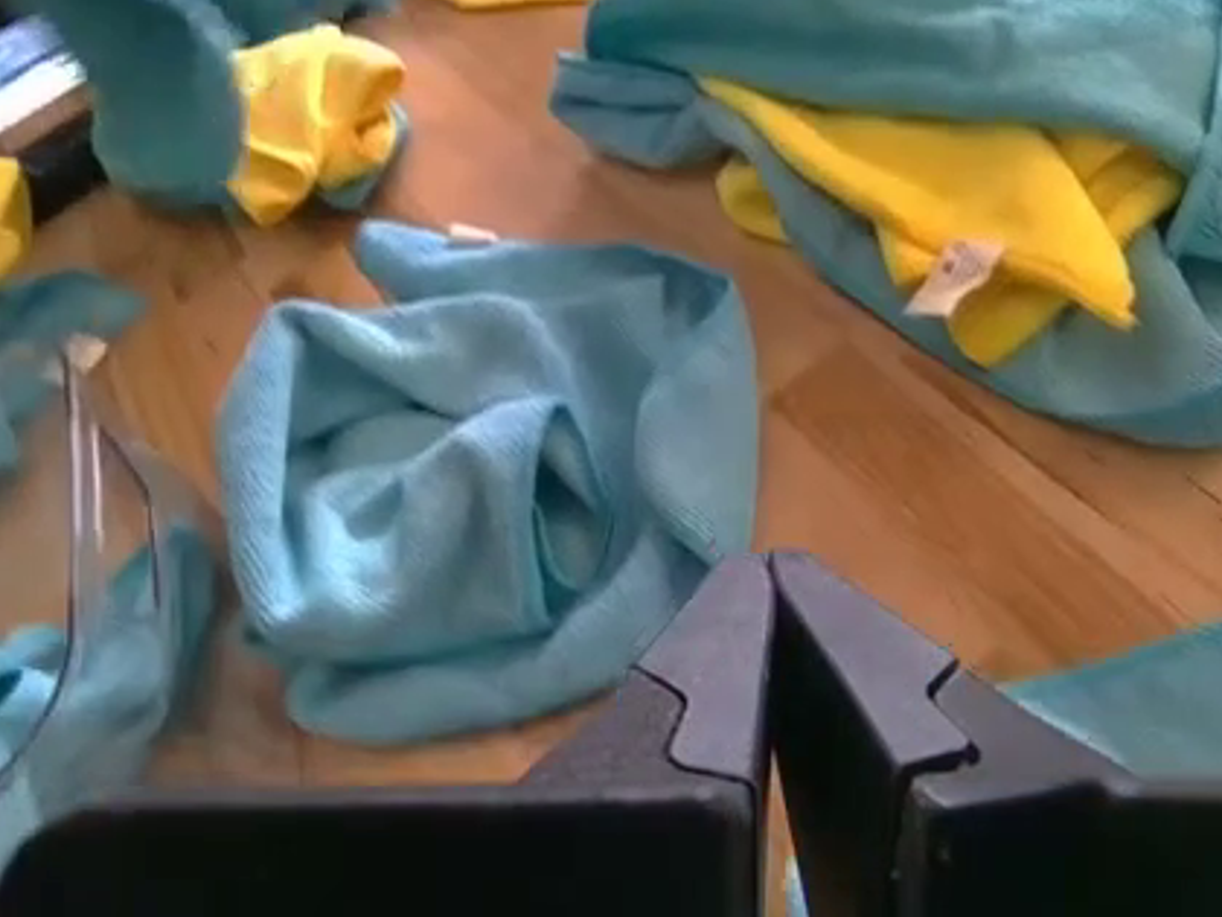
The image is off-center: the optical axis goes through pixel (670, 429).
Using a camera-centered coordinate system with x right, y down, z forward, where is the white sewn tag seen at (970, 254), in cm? (8.9, -5.4, 30.0)
